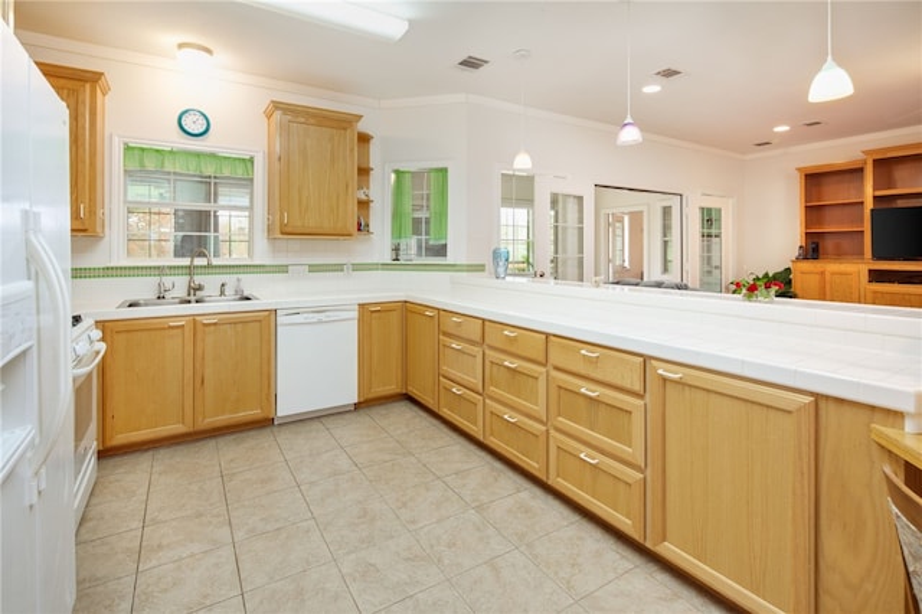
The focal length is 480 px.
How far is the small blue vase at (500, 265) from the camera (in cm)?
400.4
